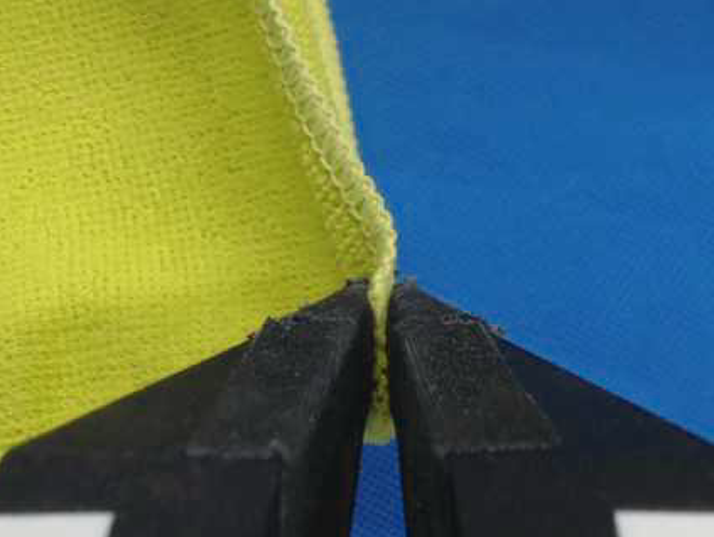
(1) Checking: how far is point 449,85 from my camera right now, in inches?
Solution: 7.0
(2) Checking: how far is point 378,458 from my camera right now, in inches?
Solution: 7.0
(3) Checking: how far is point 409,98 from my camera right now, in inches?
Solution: 7.0
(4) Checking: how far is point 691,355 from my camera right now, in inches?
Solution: 6.8
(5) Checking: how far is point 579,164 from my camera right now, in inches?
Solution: 7.0
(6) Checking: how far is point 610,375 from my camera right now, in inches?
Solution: 6.8
